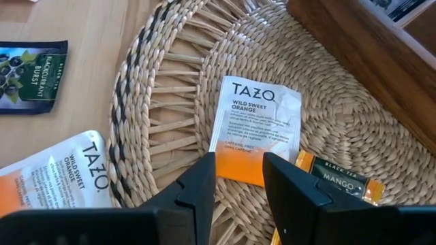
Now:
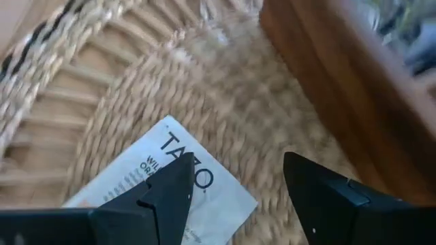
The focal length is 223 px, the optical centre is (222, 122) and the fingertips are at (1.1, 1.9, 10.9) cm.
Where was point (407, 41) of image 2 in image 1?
[385, 6]
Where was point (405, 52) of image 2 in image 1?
[385, 11]
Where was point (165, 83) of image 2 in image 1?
[239, 56]
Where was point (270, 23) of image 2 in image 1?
[298, 9]
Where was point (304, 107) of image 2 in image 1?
[328, 59]
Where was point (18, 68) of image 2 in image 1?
[137, 62]
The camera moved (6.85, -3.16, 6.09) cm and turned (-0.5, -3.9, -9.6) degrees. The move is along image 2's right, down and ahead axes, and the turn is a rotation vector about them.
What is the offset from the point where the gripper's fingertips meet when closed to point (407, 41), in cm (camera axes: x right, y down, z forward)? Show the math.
Same point in image 1: (385, 6)
Lens distortion: small, but the shift is too small to rely on once the turn is undone
Depth by eye: about 9.8 cm
Right of the camera = (x - centre x) * depth / focal length = (407 - 222) * 9.8 / 223 = 8.1 cm
Down from the camera = (y - centre y) * depth / focal length = (41 - 122) * 9.8 / 223 = -3.6 cm
From the fingertips = (right, down, depth) - fingertips = (8.1, -3.6, 9.8) - (1.1, 1.9, 10.9) = (7.0, -5.5, -1.1) cm
Between the fingers? no
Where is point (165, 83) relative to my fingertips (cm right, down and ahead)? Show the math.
Same point in image 1: (239, 56)
Lens distortion: small
Without the rotation = (239, 56) rotated by (0.5, 3.9, 9.6) degrees = (265, 58)
Disparity in x = 265 - 165 = 100 px
Pixels from centre = 265 - 222 = 43 px
Depth = (focal length * move right - pixels from centre * move ahead) / disparity = (223 * 6.85 - 43 * 6.09) / 100 = (1527.55 - 261.87) / 100 = 1265.68 / 100 = 12.7 cm
Right of the camera = (x - centre x) * depth / focal length = (165 - 222) * 12.7 / 223 = -3.2 cm
Down from the camera = (y - centre y) * depth / focal length = (83 - 122) * 12.7 / 223 = -2.2 cm
From the fingertips = (right, down, depth) - fingertips = (-3.2, -2.2, 12.7) - (1.1, 1.9, 10.9) = (-4.3, -4.1, 1.8) cm
Between the fingers? no
